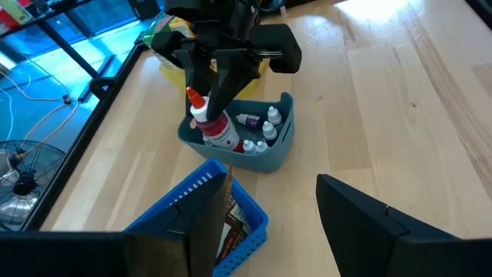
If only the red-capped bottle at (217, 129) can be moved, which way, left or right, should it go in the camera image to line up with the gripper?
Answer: Right
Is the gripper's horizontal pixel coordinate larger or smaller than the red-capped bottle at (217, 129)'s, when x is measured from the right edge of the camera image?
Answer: Smaller
